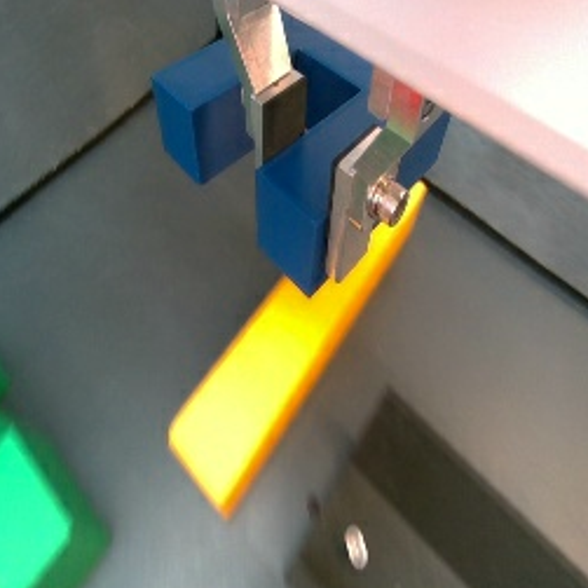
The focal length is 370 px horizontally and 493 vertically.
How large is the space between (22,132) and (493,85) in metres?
0.32

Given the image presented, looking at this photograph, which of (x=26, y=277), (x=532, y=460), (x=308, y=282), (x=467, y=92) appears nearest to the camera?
(x=467, y=92)

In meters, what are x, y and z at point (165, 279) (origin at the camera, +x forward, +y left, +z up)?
(0.254, 0.090, 0.007)

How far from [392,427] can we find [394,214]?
0.342ft

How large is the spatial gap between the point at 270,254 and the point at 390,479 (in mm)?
113

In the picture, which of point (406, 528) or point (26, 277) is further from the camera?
point (26, 277)

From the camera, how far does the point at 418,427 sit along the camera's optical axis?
0.19 m

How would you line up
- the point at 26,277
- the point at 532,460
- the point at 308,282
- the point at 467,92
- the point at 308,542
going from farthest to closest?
the point at 26,277
the point at 532,460
the point at 308,542
the point at 308,282
the point at 467,92

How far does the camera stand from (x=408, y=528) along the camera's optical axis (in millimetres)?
195

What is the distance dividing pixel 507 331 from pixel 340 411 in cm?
12.6

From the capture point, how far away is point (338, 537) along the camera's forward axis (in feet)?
0.63

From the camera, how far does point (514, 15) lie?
0.06 meters

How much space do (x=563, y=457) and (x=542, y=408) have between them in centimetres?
2.3

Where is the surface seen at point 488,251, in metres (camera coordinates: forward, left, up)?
(0.279, -0.147, 0.024)

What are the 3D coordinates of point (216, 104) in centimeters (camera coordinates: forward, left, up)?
(17.3, 3.7, 6.7)

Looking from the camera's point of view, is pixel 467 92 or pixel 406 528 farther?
pixel 406 528

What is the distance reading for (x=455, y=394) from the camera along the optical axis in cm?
23.3

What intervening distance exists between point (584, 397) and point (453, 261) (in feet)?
0.34

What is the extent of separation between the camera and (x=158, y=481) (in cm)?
20.3

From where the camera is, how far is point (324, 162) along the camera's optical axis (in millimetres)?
150

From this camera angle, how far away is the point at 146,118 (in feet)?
1.04

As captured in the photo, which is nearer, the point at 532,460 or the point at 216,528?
the point at 216,528

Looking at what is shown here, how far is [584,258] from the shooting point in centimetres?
25.8
